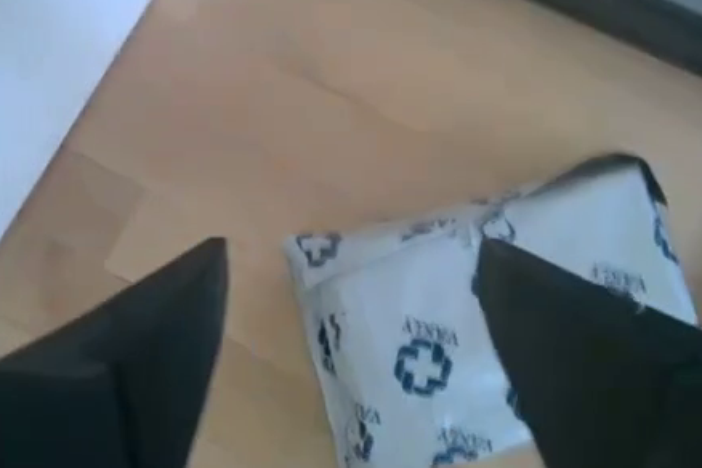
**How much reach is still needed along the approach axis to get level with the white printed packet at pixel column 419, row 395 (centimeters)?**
7.8 cm

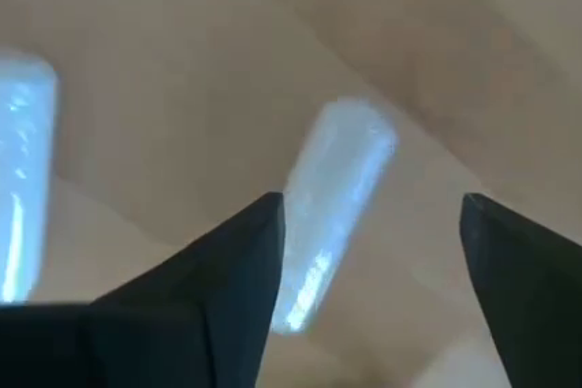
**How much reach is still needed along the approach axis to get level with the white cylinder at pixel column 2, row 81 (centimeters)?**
1.9 cm

